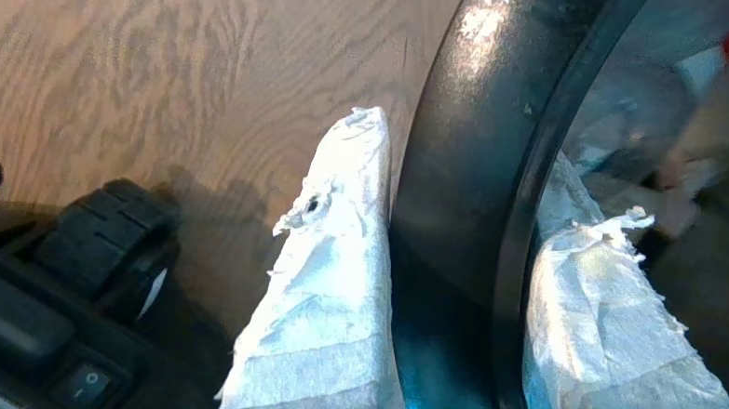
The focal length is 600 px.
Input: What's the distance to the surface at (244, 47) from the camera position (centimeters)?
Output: 48.9 cm
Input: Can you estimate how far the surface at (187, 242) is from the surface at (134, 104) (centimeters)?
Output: 13.3 cm
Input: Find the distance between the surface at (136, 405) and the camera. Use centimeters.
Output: 36.0 cm
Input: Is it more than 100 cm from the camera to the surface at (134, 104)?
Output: No
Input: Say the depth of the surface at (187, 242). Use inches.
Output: 22.4 in
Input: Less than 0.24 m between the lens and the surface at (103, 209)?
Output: No
